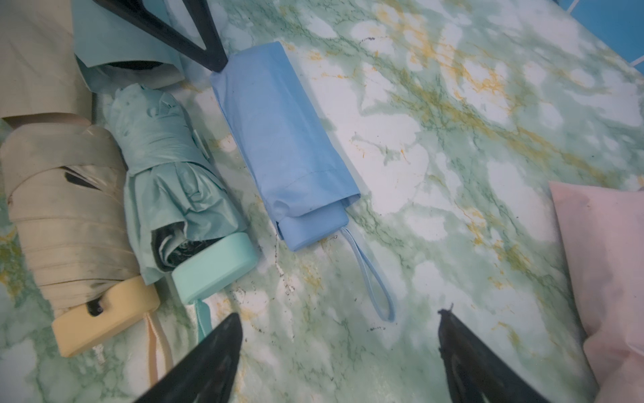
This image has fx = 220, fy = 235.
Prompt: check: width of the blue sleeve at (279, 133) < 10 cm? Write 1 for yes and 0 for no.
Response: 1

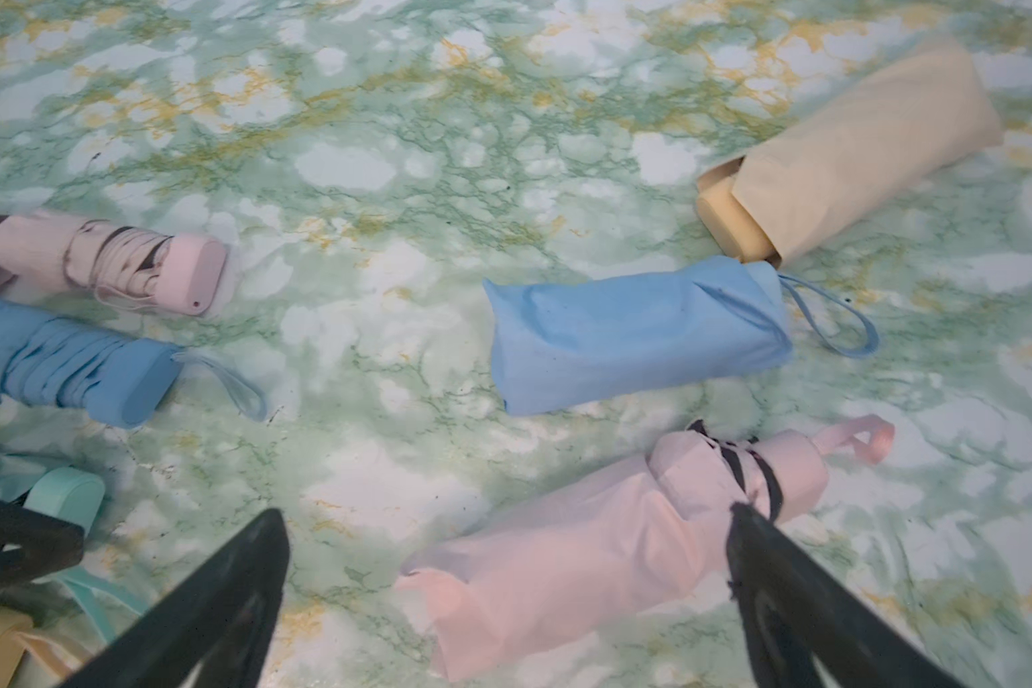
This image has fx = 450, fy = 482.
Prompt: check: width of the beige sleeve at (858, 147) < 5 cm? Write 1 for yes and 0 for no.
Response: 0

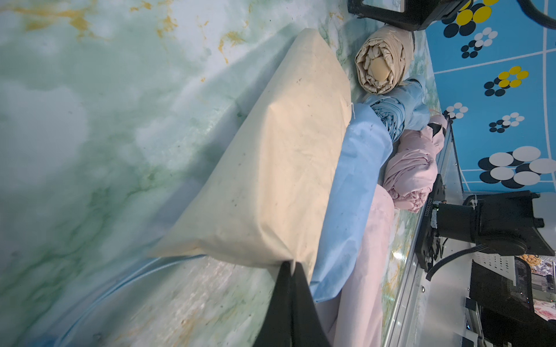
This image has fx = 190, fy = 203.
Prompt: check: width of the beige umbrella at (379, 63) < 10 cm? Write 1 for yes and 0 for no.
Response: 1

